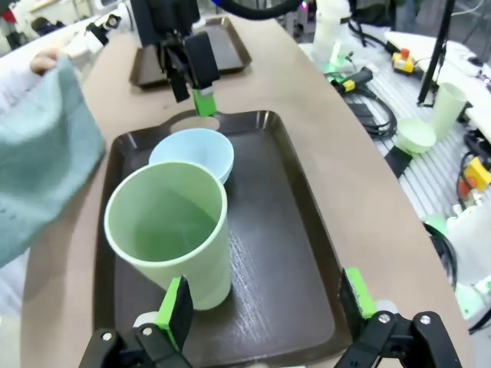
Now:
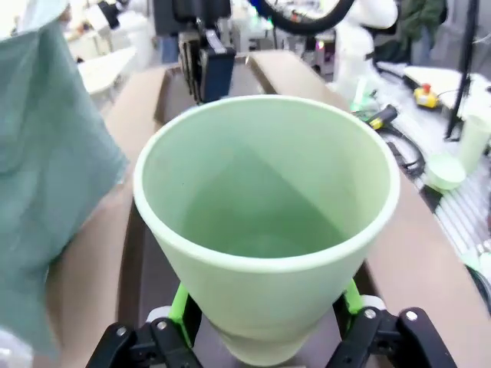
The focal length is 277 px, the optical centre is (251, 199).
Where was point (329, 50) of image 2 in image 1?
[312, 9]
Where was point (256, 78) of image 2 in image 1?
[231, 40]
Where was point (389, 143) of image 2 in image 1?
[362, 104]
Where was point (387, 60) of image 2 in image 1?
[370, 23]
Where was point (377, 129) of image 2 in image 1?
[350, 91]
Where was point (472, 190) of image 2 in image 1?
[443, 155]
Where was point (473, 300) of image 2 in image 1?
[430, 259]
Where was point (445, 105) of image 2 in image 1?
[422, 71]
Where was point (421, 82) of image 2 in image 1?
[401, 47]
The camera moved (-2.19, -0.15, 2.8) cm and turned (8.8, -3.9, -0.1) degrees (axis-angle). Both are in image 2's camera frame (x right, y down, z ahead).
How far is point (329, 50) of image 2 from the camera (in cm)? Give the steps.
Match in image 1: (312, 9)
Lens distortion: too large to triangulate
Depth ≈ 294.6 cm
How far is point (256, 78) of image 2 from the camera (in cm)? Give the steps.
Match in image 1: (231, 40)
Lens distortion: too large to triangulate
Depth ≈ 73.6 cm
